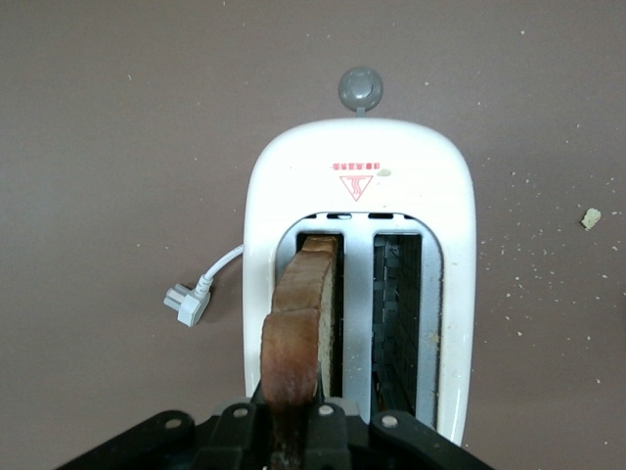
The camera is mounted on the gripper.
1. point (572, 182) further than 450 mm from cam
no
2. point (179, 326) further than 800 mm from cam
no
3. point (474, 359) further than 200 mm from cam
yes
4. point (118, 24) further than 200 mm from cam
yes
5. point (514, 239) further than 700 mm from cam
no
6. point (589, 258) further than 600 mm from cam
no
